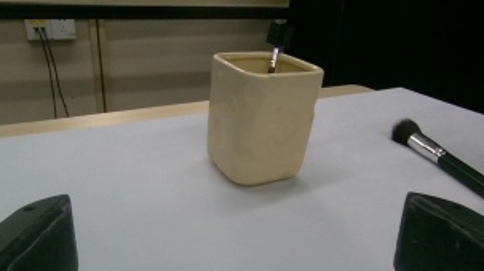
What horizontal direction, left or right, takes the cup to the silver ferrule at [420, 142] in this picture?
right
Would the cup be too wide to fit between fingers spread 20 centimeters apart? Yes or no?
no
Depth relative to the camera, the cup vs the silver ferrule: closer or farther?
closer
